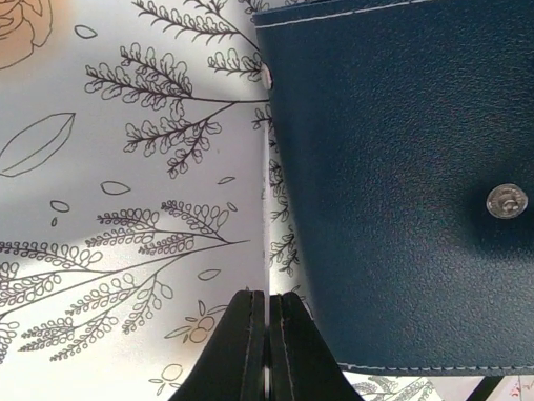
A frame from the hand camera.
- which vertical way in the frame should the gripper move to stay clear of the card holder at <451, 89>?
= down
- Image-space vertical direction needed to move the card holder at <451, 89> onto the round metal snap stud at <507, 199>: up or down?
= down
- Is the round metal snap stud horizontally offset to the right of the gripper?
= yep
